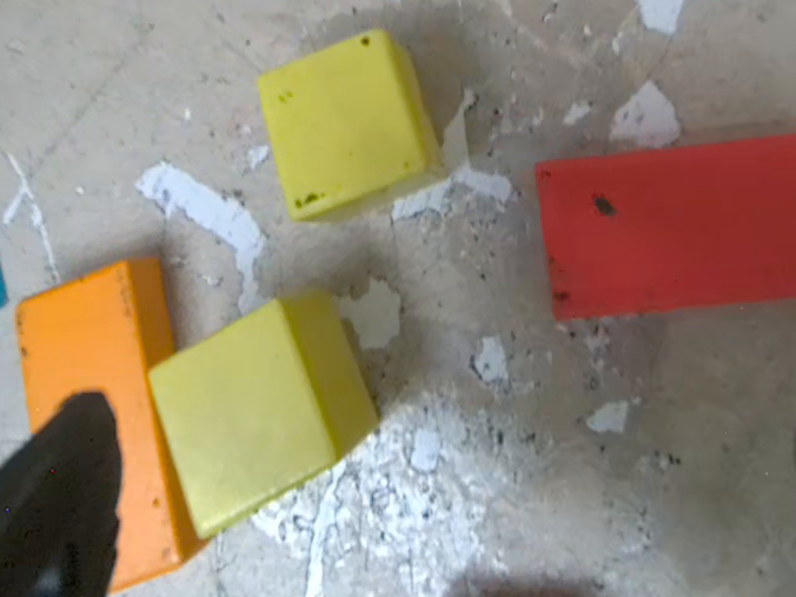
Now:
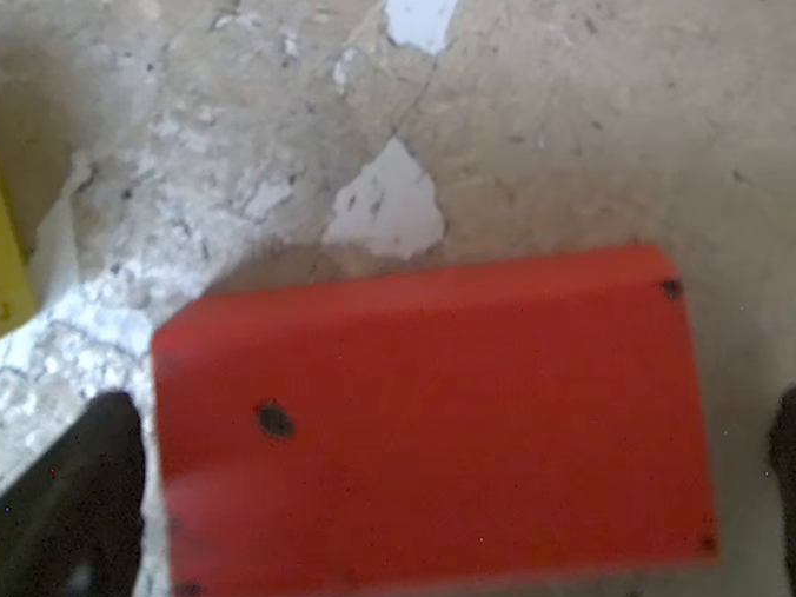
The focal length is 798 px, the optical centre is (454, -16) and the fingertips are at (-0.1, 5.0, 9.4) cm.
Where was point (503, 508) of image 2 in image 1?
[735, 257]
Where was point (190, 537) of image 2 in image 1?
[561, 268]
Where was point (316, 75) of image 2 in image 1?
[602, 46]
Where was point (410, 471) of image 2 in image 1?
[681, 236]
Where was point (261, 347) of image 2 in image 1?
[596, 169]
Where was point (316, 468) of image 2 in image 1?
[629, 232]
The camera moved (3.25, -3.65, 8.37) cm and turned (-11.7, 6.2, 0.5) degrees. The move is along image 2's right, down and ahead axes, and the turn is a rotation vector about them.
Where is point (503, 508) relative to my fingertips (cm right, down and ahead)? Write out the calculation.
Match in image 1: (735, 257)
Lens distortion: small
With the camera's turn undone = (735, 257) rotated by (11.7, -6.2, -0.5) degrees = (632, 77)
Disparity in y = 77 − 508 = -431 px
Pixels from centre = 77 − (-16) = 93 px
Depth = (focal length × move down − pixels from centre × move ahead) ÷ disparity = (798 × (-3.65) − 93 × 8.37) ÷ (-431) = (-2912.7 − 778.41) ÷ (-431) = -3691.11 ÷ (-431) = 8.6 cm
Right of the camera ≈ 0.5 cm
Down from the camera ≈ 5.3 cm
From the fingertips = (right, down, depth) − fingertips = (0.5, 5.3, 8.6) − (-0.1, 5.0, 9.4) = (0.6, 0.3, -0.8) cm
Between the fingers? yes
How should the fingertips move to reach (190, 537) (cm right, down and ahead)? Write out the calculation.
Match in image 1: (561, 268)
Lens distortion: small
With the camera's turn undone = (561, 268) rotated by (11.7, -6.2, -0.5) degrees = (472, 92)
Disparity in y = 92 − 537 = -445 px
Pixels from centre = 92 − (-16) = 108 px
Depth = (focal length × move down − pixels from centre × move ahead) ÷ disparity = (798 × (-3.65) − 108 × 8.37) ÷ (-445) = (-2912.7 − 903.96) ÷ (-445) = -3816.66 ÷ (-445) = 8.6 cm
Right of the camera ≈ -2.9 cm
Down from the camera ≈ 5.6 cm
From the fingertips = (right, down, depth) − fingertips = (-2.9, 5.6, 8.6) − (-0.1, 5.0, 9.4) = (-2.8, 0.6, -0.8) cm
Between the fingers? maybe
